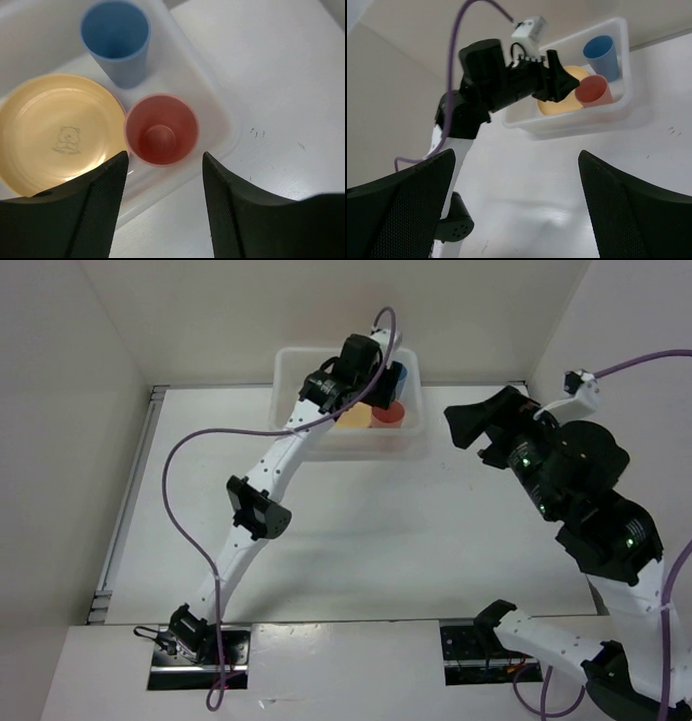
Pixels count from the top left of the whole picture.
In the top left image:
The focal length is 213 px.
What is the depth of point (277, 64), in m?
0.410
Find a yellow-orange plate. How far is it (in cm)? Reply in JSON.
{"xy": [60, 131], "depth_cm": 33.0}
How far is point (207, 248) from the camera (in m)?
0.346
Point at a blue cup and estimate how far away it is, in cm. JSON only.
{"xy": [115, 41], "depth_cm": 31.5}
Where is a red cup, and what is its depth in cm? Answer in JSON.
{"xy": [160, 130], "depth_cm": 35.8}
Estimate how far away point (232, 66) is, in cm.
40.2
